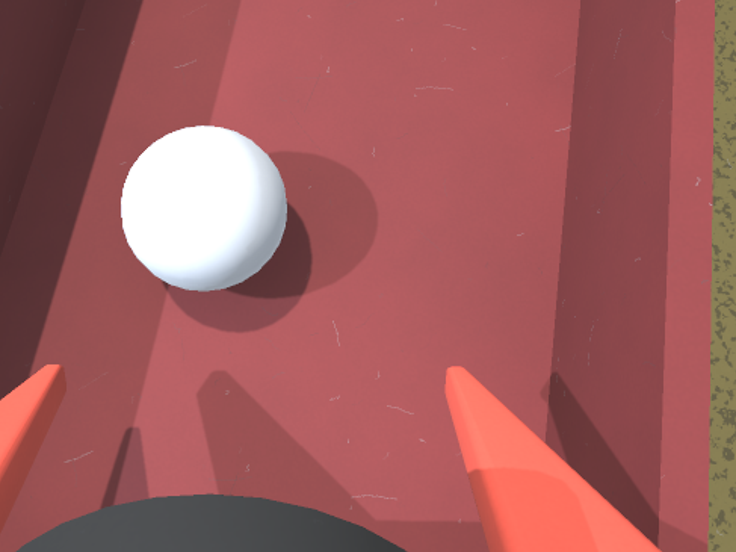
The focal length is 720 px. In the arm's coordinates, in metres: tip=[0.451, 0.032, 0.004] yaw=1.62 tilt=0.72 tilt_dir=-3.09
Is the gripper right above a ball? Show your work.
Ball: pixel (204, 207)
Spot straight below the gripper: (263, 388)
Offset right in the image ≈ -0.011 m
Offset up in the image ≈ 0.035 m
Image right, in the arm's axes = (cos(yaw), sin(yaw)) = (cos(1.62), sin(1.62)) = (-0.049, 0.999)
Image up, in the arm's axes = (-sin(yaw), cos(yaw)) = (-0.999, -0.049)
Move = offset right · image right + offset up · image up = -0.011 · (-0.049, 0.999) + 0.035 · (-0.999, -0.049) = (-0.034, -0.013) m
New position = tip + move = (0.451, 0.032) + (-0.034, -0.013) = (0.417, 0.019) m
Distance to move = √((-0.034)² + (-0.013)²) = 0.036 m
Lined up (within 0.02 m)? 0.036 ≥ 0.02, so no
